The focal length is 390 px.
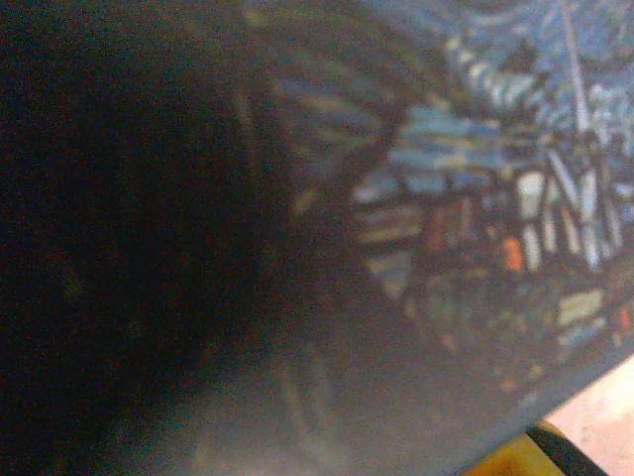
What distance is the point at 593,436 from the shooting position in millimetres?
180

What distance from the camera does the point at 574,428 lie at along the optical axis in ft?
0.56
